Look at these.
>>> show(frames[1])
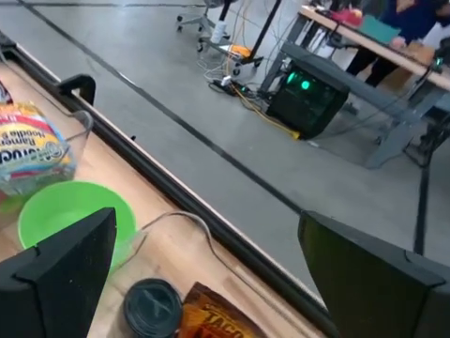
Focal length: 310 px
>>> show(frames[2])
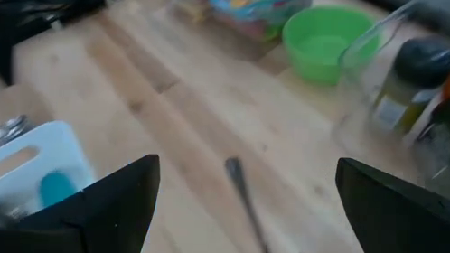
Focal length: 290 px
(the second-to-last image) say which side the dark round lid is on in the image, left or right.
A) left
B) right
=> A)
